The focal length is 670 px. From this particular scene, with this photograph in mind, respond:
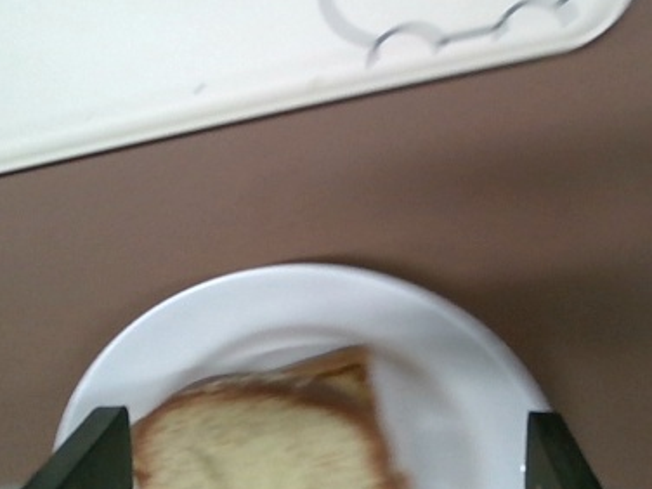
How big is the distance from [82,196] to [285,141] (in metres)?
0.098

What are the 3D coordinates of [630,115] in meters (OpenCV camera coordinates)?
(0.135, -0.057, 0.284)

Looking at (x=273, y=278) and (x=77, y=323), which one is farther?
(x=77, y=323)

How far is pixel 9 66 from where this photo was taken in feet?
0.995

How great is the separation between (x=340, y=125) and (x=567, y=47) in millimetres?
105

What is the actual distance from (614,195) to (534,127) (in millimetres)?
48

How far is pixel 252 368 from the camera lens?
1.034 ft

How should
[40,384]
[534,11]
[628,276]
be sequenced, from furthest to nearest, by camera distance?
[40,384], [628,276], [534,11]

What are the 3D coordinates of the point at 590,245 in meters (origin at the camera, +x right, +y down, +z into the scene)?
(0.121, 0.000, 0.300)

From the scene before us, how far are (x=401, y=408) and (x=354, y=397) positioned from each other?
0.032 meters

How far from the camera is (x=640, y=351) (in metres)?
0.310

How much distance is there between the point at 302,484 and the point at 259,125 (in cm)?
15.8

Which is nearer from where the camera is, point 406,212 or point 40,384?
point 406,212

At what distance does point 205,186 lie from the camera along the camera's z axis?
0.311 m

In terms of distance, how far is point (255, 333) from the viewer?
304 mm

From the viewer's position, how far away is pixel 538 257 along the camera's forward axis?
304 mm

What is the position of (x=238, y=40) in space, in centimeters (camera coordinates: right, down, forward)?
(-3.8, -8.9, 28.9)

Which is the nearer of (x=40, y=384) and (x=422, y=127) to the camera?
(x=422, y=127)

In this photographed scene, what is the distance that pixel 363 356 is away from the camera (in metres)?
0.308

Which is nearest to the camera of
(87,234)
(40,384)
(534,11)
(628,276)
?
(534,11)

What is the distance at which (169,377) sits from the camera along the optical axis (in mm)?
310

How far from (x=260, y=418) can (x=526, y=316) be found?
0.422ft

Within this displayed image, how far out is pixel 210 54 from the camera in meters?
0.292
